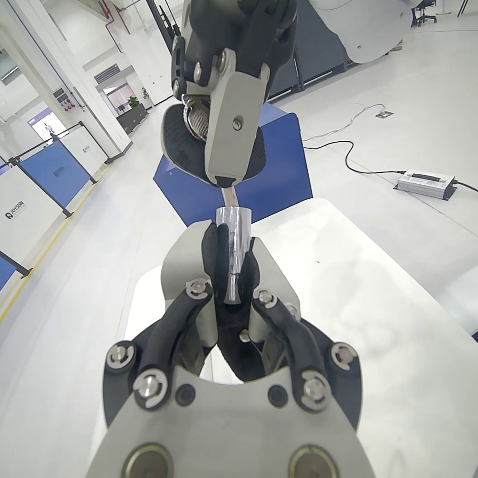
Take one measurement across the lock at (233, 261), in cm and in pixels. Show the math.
Actual size ~ 5.0 cm
Edges: (233, 205), (233, 304)
Size in the image = 304 - 205 = 99 px
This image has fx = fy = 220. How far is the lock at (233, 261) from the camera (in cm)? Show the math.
Depth = focal length * actual size / size in the image = 220 * 5.0 / 99 = 11.1 cm
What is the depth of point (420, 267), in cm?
94.8
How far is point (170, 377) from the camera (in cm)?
6.4
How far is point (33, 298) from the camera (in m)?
2.216
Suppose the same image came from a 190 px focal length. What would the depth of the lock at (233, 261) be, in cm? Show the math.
Depth = focal length * actual size / size in the image = 190 * 5.0 / 99 = 9.6 cm
